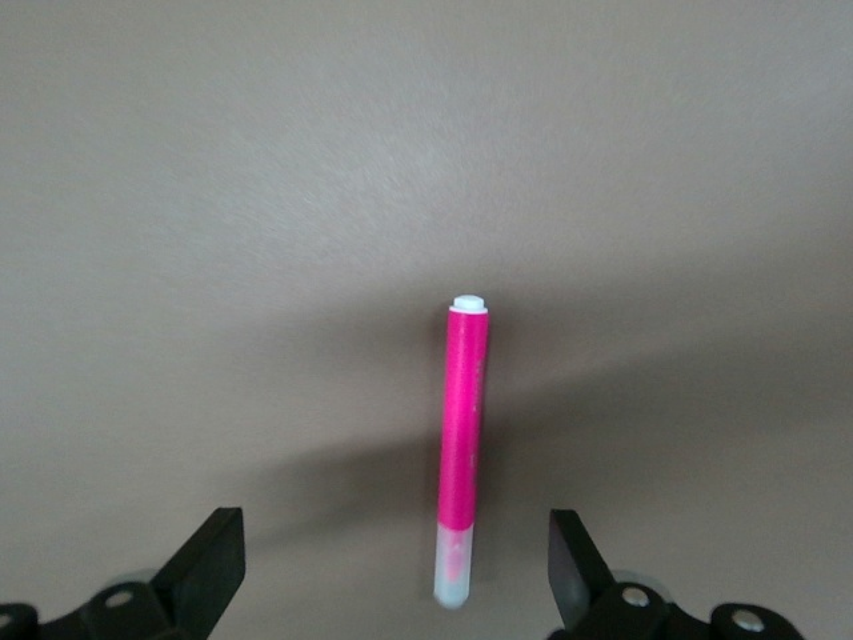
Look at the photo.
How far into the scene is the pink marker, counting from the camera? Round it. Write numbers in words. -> Twenty-one centimetres.
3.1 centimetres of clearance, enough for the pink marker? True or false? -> True.
